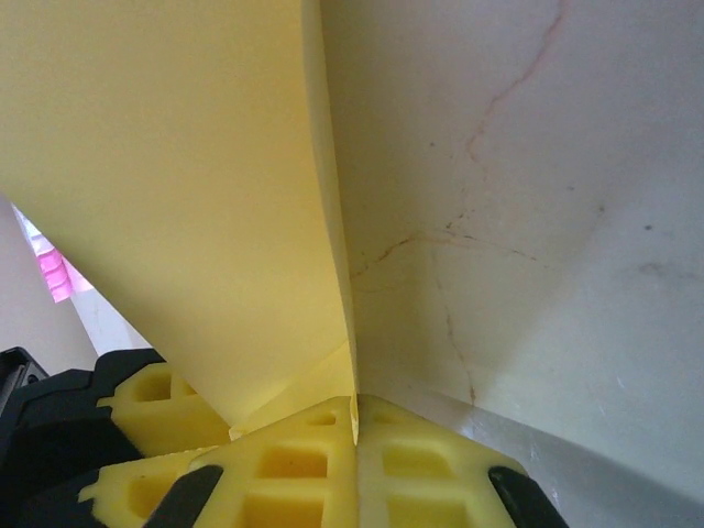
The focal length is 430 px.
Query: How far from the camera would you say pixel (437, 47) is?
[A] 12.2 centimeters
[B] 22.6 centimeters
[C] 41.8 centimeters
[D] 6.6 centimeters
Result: D
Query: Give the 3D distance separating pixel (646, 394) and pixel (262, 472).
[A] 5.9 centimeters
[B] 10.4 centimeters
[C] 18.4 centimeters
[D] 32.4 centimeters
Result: A
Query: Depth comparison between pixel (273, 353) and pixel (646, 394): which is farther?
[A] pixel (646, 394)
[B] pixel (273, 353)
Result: B
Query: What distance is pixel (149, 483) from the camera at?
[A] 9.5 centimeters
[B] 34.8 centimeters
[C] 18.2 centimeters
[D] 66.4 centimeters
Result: A
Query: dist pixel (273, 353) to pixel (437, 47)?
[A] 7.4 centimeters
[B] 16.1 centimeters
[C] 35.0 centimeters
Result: A
